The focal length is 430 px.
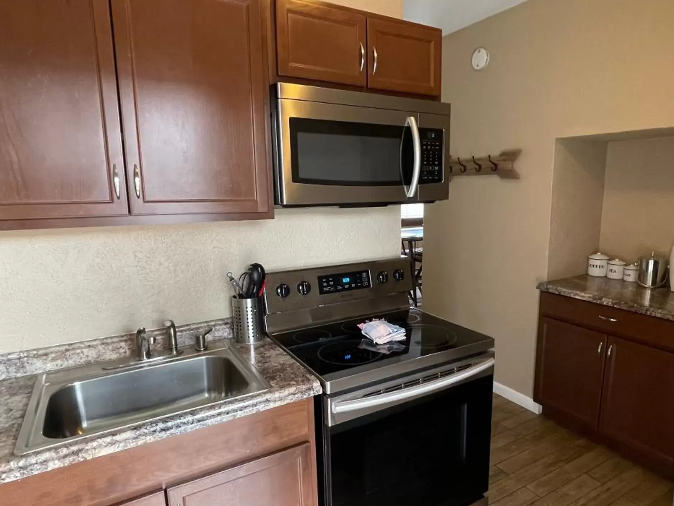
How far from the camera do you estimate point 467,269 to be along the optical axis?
10.7 ft

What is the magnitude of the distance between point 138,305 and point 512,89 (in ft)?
8.35

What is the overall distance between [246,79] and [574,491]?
242cm

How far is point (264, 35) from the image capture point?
5.08ft

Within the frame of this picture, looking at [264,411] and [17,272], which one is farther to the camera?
[17,272]

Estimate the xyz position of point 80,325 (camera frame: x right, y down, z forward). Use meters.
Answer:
(-0.93, 0.27, 1.67)

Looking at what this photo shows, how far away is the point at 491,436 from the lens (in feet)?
7.73

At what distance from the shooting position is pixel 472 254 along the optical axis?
321cm

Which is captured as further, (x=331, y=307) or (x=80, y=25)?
(x=331, y=307)

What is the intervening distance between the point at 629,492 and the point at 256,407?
2.03 meters

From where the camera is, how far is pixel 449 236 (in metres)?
3.42

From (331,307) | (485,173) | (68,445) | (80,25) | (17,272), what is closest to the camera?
(68,445)

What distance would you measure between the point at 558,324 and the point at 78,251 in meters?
2.53

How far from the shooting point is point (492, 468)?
2288mm

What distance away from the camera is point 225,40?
4.88 feet

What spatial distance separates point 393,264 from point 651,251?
5.76 ft

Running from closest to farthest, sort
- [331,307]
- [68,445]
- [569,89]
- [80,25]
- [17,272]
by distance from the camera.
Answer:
1. [68,445]
2. [80,25]
3. [17,272]
4. [331,307]
5. [569,89]

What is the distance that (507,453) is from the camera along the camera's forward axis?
2409 mm

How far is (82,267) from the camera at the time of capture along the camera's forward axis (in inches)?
65.6

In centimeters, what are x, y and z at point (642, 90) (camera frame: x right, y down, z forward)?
(157, -83, 213)

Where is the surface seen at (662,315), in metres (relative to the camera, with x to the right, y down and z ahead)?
(1.61, 0.31, 1.99)

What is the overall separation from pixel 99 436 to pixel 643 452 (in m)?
2.56

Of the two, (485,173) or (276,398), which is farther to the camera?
(485,173)
